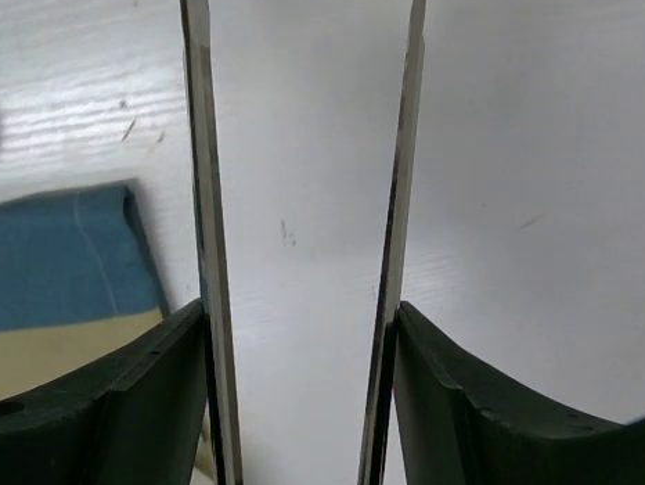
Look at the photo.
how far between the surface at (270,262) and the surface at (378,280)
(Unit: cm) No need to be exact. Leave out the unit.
6
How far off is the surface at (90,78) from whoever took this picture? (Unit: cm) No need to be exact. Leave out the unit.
24
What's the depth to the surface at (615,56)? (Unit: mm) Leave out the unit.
246
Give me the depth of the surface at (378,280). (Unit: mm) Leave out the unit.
276
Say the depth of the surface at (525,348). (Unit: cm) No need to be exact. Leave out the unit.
30
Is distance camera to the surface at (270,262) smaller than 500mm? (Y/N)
Y.
